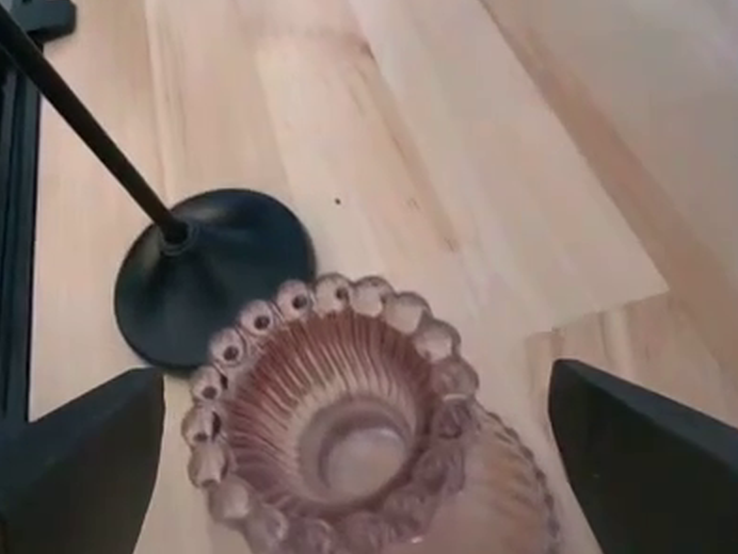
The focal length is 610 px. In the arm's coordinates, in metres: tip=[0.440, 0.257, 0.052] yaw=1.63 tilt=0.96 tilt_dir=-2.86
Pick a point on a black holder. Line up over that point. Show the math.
Black holder: pixel (221, 247)
Where the gripper would land: (416, 473)
Offset right in the picture ≈ -0.050 m
Offset up in the picture ≈ 0.066 m
Picture right, in the arm's axes = (cos(yaw), sin(yaw)) = (cos(1.63), sin(1.63)) = (-0.059, 0.998)
Picture up, in the arm's axes = (-sin(yaw), cos(yaw)) = (-0.998, -0.059)
Move = offset right · picture right + offset up · picture up = -0.050 · (-0.059, 0.998) + 0.066 · (-0.998, -0.059) = (-0.063, -0.054) m
Goal = tip + move = (0.440, 0.257) + (-0.063, -0.054) = (0.377, 0.203) m
Distance to move = √((-0.063)² + (-0.054)²) = 0.083 m
Lined up before the move (within 0.02 m)? 0.083 ≥ 0.02, so no
